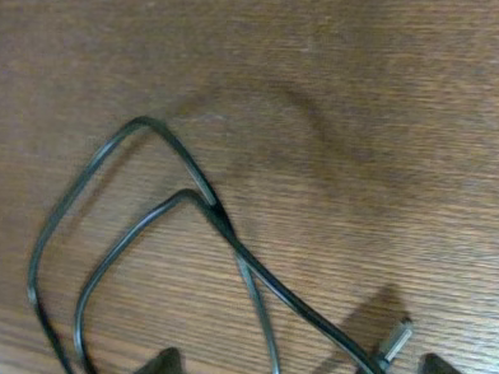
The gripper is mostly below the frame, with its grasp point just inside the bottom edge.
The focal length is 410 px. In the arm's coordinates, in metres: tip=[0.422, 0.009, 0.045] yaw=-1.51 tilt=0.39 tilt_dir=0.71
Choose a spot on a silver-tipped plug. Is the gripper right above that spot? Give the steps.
Silver-tipped plug: at (391, 342)
Where the gripper would land: (340, 301)
Offset right in the picture: about 0.017 m
Offset up in the picture: about -0.012 m
Picture right, in the arm's axes = (cos(yaw), sin(yaw)) = (cos(-1.51), sin(-1.51)) = (0.061, -0.998)
Picture up, in the arm's axes = (-sin(yaw), cos(yaw)) = (0.998, 0.061)
Move = offset right * picture right + offset up * picture up = 0.017 * (0.061, -0.998) + (-0.012) * (0.998, 0.061) = (-0.011, -0.018) m
Goal = tip + move = (0.422, 0.009) + (-0.011, -0.018) = (0.411, -0.009) m
Distance to move = sqrt((-0.011)^2 + (-0.018)^2) = 0.021 m
Lined up (within 0.02 m)? 0.021 >= 0.02, so no
